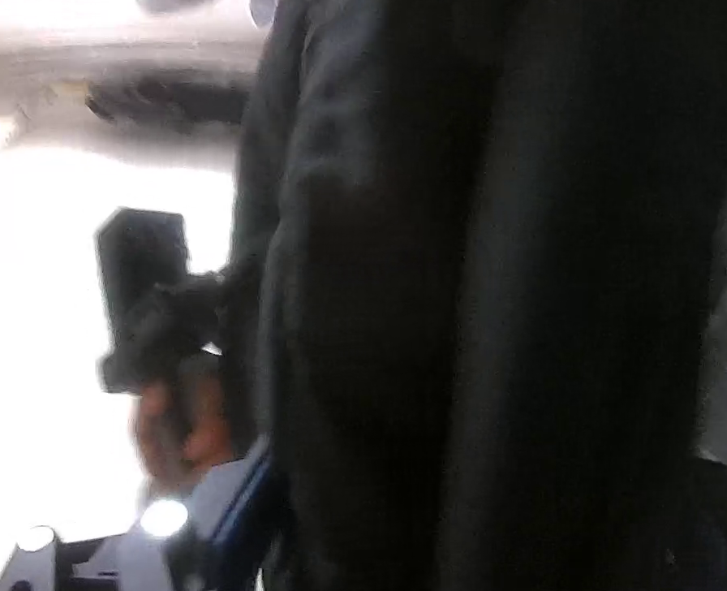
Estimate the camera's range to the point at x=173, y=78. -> About 2.1 m.
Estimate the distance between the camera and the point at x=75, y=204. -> About 1.8 m.
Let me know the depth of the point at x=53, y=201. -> About 1.8 m.
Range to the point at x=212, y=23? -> About 2.2 m.
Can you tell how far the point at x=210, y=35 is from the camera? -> About 2.2 m.
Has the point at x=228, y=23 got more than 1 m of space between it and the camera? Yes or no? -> Yes.
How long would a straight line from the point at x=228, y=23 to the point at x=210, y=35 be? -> About 0.1 m.
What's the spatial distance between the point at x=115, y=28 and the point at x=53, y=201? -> About 0.9 m.
